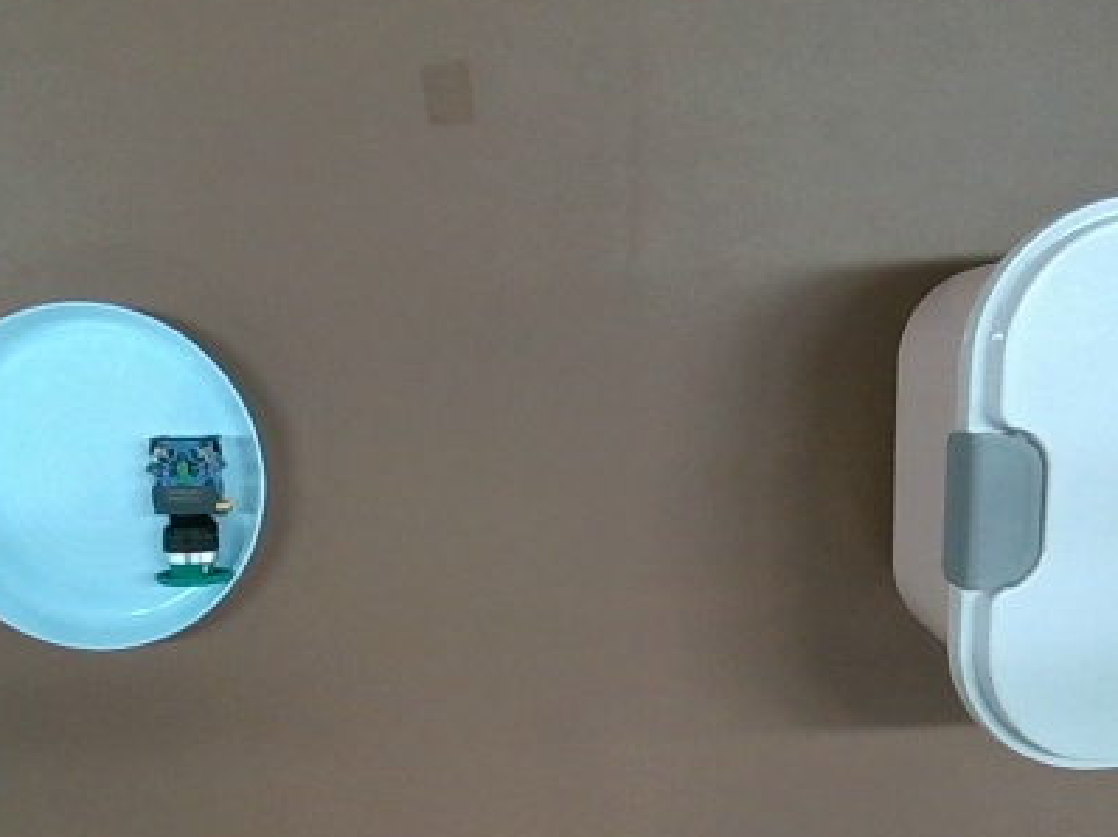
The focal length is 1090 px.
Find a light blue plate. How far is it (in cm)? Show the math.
Position in the image: (40, 422)
Opposite edges: (88, 301), (88, 647)
Size in the image = 647 - 301 = 346 px
Physical size: about 18.4 cm
Distance from the camera = focal length * physical size / size in the image = 1090 * 18.4 / 346 = 58.0 cm
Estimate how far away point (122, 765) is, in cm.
62.5
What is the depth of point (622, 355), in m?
0.57
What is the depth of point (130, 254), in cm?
56.3
